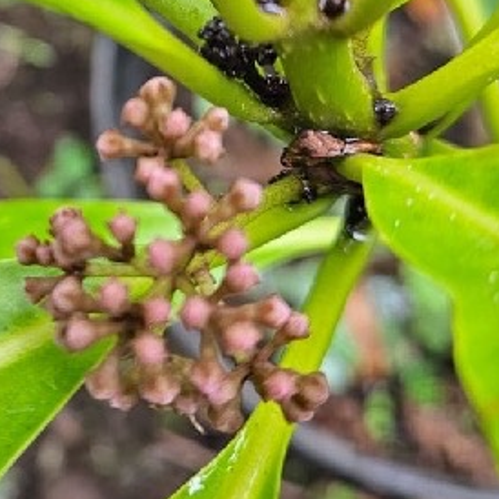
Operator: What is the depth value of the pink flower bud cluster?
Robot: 20.6 cm.
